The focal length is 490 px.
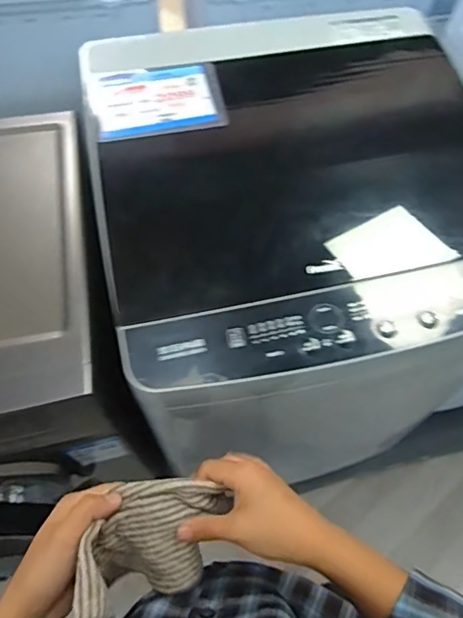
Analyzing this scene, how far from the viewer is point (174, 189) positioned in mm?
587

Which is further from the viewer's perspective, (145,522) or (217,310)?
(217,310)

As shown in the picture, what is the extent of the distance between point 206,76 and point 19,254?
0.33m

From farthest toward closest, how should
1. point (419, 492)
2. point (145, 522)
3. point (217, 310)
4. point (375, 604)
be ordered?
1. point (419, 492)
2. point (217, 310)
3. point (145, 522)
4. point (375, 604)

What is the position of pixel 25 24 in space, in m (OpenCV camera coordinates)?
(-0.356, -0.492, 0.862)

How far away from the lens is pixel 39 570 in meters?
0.38

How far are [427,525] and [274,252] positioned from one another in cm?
123.5

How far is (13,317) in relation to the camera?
561 millimetres

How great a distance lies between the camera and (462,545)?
141.1 cm

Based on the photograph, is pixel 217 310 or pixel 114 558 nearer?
pixel 114 558

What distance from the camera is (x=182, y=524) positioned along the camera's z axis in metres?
0.42

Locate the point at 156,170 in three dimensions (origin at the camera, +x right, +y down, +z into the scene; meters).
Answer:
(-0.090, -0.165, 0.591)

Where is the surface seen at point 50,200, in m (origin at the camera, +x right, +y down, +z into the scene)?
(-0.231, -0.140, 0.644)

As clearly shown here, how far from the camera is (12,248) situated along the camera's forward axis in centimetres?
60.0

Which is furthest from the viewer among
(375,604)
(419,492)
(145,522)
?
(419,492)

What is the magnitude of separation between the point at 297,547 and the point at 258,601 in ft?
0.17

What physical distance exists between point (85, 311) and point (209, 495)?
0.25 meters

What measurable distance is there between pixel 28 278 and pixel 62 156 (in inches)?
7.95

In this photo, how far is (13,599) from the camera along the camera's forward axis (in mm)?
380

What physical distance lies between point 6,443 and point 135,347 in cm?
19.5

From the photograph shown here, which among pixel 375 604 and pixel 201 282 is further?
pixel 201 282

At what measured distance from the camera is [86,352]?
546mm

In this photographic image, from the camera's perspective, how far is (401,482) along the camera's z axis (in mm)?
1447
